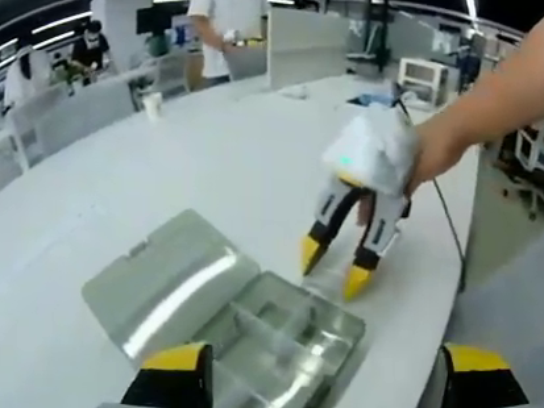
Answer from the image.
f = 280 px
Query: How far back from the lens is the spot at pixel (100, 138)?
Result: The depth of the spot at pixel (100, 138) is 83.5 cm.
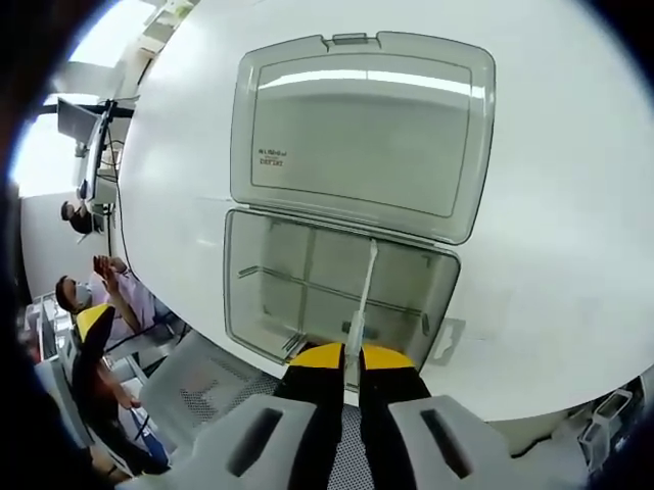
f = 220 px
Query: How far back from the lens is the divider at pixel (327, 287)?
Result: The depth of the divider at pixel (327, 287) is 18.1 cm.
